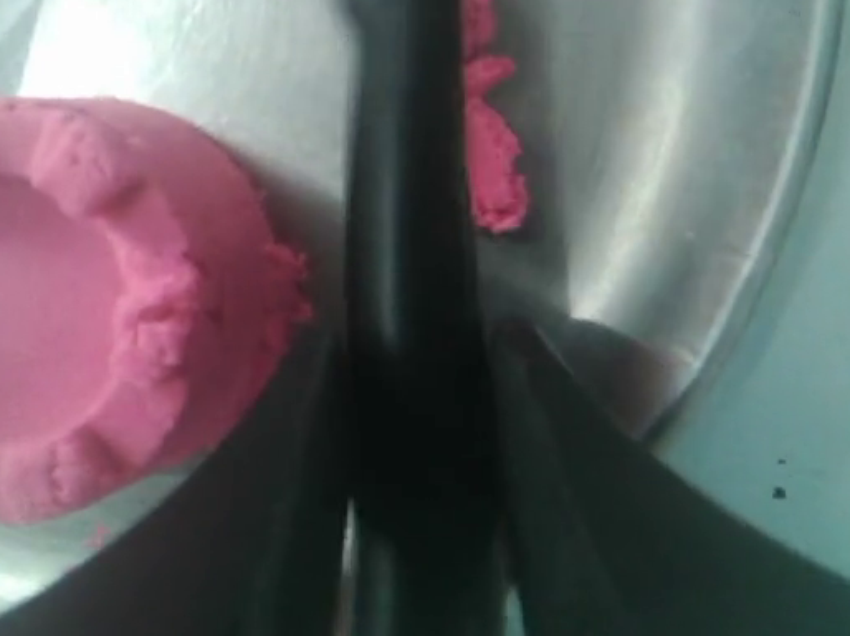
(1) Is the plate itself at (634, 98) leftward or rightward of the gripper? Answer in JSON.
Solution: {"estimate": "right"}
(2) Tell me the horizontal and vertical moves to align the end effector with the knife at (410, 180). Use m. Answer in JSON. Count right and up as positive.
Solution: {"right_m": 0.002, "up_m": 0.035}
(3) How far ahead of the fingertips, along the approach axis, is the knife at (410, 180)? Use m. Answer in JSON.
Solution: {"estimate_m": 0.005}
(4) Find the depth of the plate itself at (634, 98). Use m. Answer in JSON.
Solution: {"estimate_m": 0.131}
